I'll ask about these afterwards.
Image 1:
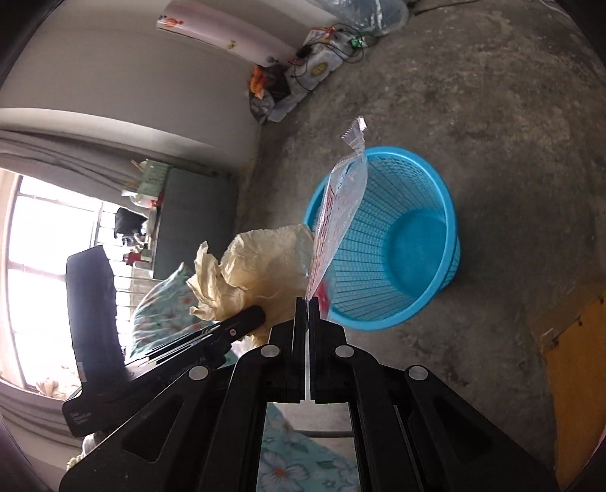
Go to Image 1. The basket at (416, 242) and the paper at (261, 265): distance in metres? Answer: 0.366 meters
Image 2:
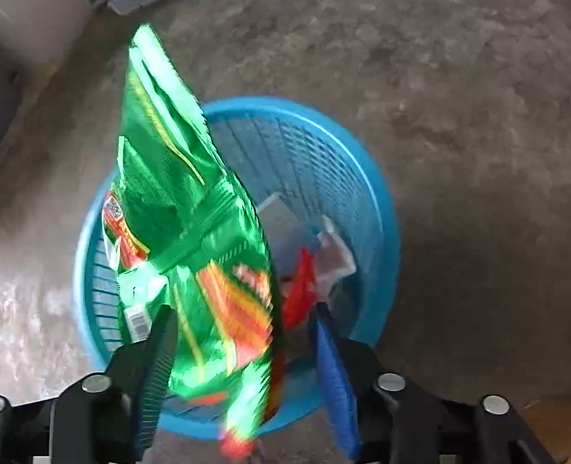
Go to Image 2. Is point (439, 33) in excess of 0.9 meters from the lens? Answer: nope
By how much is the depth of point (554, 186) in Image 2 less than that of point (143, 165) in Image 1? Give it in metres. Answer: 0.517 meters
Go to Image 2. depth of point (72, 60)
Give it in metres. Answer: 0.875 meters
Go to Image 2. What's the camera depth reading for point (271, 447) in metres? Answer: 0.404 meters
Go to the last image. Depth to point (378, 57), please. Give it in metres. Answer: 0.542 meters
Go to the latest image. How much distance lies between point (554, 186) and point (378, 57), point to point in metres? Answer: 0.348 meters
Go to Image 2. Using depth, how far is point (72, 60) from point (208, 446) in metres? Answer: 1.091 meters
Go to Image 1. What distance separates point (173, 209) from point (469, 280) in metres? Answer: 1.172 meters
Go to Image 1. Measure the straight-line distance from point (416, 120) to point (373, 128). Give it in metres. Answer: 0.138 meters
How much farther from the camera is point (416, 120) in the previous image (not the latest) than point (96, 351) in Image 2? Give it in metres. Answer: 0.212 meters
